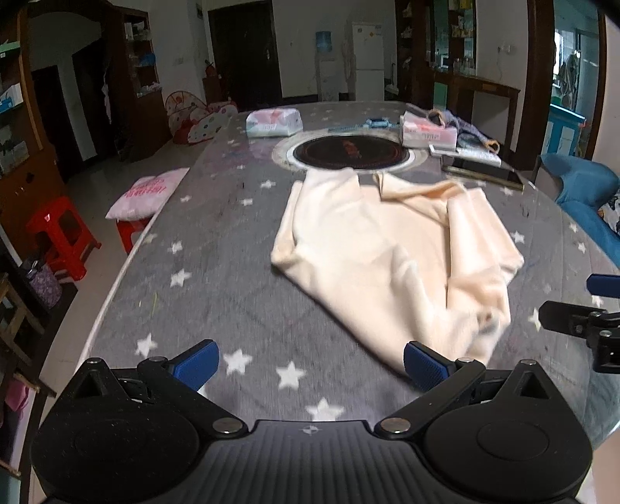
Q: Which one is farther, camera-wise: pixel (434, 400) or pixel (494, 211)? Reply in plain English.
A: Pixel (494, 211), it's more distant.
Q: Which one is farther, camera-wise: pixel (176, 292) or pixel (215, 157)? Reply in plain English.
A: Pixel (215, 157), it's more distant.
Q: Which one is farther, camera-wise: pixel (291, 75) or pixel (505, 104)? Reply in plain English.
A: Pixel (291, 75), it's more distant.
